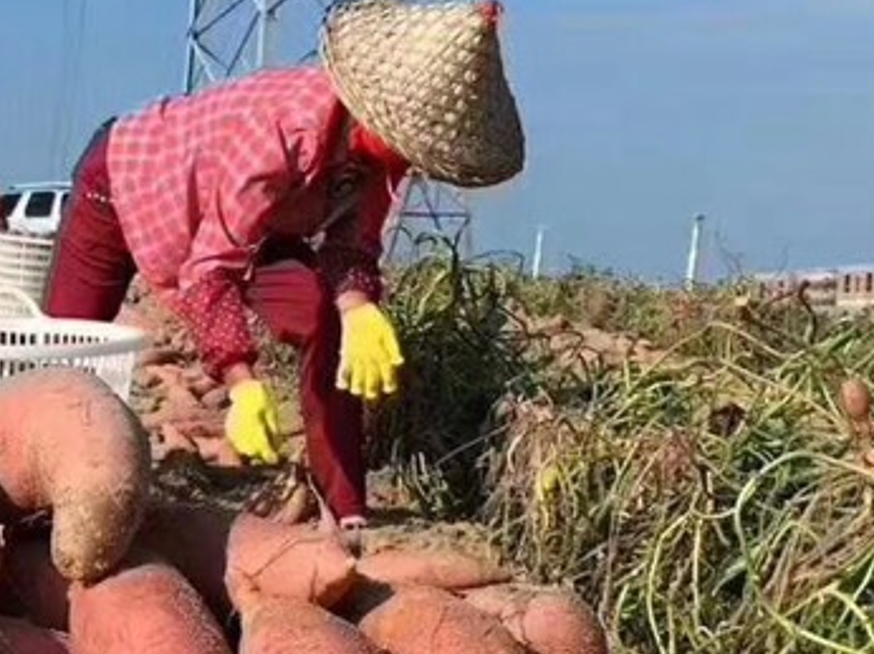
In terms of distance to the camera, which is greater: the spot at (784, 576) or the spot at (299, 256)? The spot at (299, 256) is further away.
Distance of the spot at (471, 79) relative to the conical straw hat @ (428, 84)? Straight line: 0.2 feet.
How far does the conical straw hat @ (428, 84) lie from the point of view of this shot? Roughly 12.7 feet.
Give me the depth of the spot at (471, 79). Close to 12.7 feet.
What's the camera depth reading for the spot at (794, 609)? 12.1 feet or so.
how far away is the spot at (784, 576) from the spot at (299, 256) approx 3.5 feet
